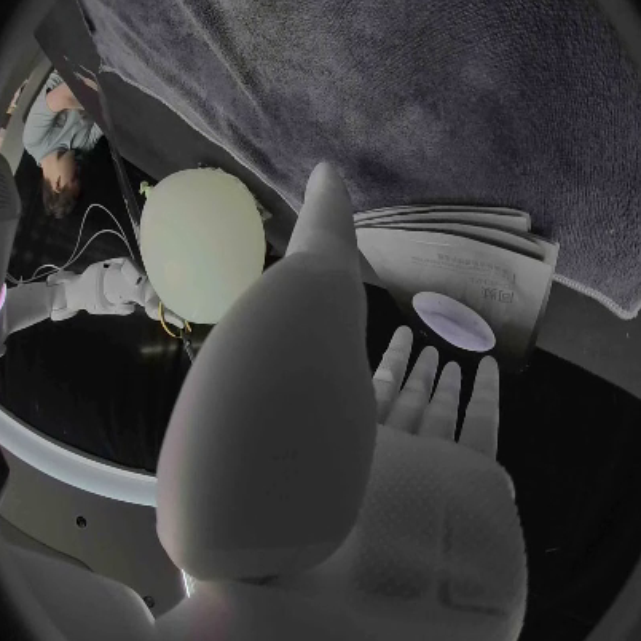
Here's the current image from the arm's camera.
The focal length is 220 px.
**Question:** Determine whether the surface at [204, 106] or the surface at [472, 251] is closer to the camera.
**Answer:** the surface at [472, 251]

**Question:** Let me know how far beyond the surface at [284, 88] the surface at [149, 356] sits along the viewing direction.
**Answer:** 1.028 m

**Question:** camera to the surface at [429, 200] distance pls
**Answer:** 0.112 m

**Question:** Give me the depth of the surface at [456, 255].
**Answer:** 0.116 m

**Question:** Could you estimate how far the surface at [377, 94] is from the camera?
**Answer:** 0.074 m

